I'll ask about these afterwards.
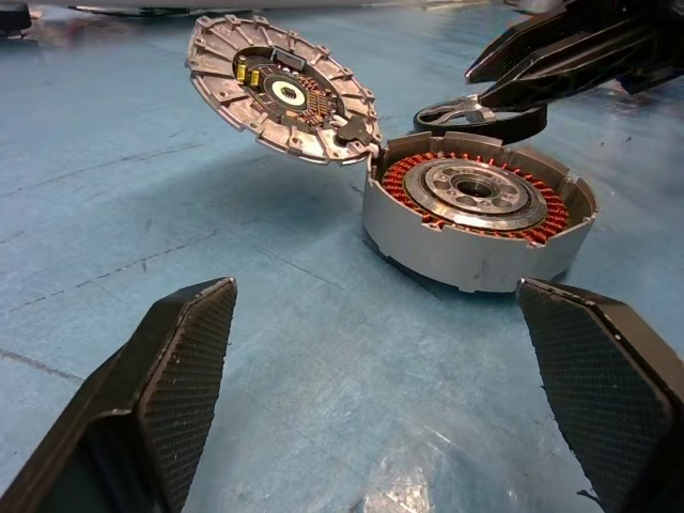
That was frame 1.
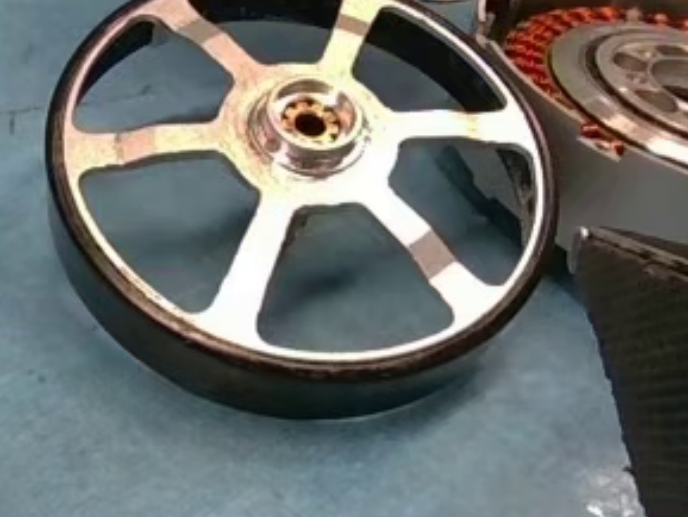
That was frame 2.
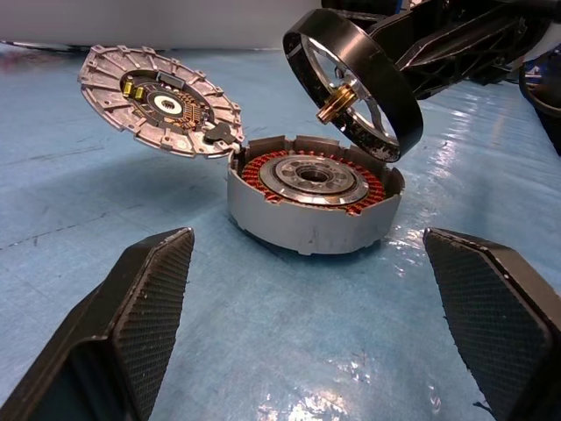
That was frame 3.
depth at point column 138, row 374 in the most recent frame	6.6cm
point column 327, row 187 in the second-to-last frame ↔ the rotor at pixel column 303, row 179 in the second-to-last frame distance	0.4cm
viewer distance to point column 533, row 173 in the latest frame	32.7cm
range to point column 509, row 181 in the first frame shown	18.8cm
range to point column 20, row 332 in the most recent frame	11.4cm
